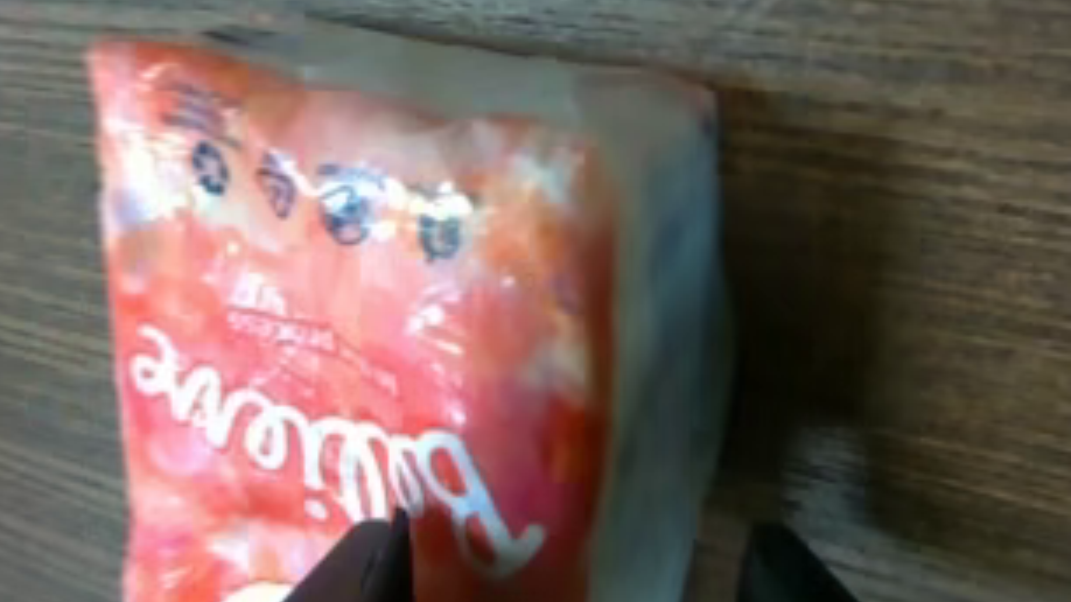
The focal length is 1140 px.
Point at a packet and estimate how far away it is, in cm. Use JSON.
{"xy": [411, 215], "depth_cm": 8.5}
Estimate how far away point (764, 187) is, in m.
0.101
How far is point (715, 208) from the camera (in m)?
0.100
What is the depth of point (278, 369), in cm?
9.5
